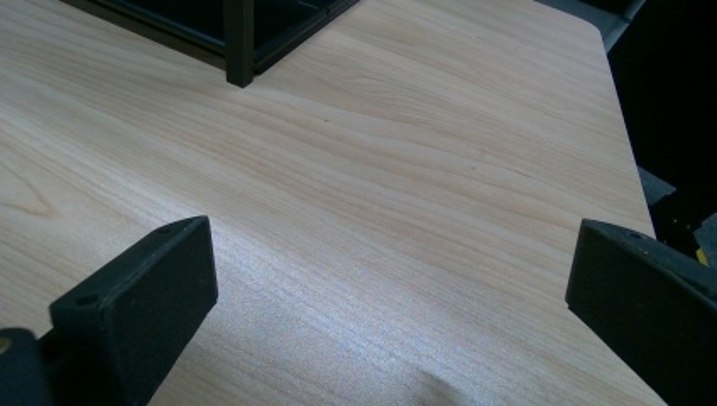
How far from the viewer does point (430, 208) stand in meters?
0.131

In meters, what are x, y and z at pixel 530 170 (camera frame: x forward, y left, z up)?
(0.159, -0.075, 0.014)

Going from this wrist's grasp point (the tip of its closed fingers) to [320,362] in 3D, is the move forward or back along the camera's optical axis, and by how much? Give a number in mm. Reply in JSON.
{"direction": "back", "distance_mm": 24}

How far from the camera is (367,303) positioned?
0.101 m

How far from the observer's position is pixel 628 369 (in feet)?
0.341

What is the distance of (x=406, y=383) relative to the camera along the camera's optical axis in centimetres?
8.9

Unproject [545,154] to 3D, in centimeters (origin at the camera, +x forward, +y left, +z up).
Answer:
(17.0, -8.7, 2.2)

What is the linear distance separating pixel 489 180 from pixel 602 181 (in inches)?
2.34

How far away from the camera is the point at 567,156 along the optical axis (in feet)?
0.568

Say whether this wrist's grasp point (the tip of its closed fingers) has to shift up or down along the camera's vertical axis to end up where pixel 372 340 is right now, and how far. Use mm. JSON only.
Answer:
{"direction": "down", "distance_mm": 29}

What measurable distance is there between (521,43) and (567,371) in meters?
0.238

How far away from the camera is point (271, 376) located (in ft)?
0.276

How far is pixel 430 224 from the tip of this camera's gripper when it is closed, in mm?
21

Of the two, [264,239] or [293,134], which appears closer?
[264,239]

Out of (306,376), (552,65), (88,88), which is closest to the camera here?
(306,376)

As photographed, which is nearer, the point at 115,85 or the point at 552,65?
the point at 115,85

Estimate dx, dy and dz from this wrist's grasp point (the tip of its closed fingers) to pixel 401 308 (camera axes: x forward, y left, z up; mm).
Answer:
(-10, -3, -23)

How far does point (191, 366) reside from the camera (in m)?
0.082

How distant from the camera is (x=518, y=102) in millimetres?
199

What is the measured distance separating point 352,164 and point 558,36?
0.254 m

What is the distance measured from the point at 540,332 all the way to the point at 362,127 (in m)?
0.098

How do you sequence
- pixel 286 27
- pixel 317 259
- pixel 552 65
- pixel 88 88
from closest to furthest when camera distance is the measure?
pixel 317 259 < pixel 88 88 < pixel 286 27 < pixel 552 65

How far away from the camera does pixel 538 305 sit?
0.113m

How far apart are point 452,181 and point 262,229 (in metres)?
0.075

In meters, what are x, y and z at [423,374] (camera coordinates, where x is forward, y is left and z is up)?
(0.092, -0.016, -0.043)

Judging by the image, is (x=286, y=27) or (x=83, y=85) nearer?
(x=83, y=85)

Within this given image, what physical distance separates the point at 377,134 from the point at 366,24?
110mm
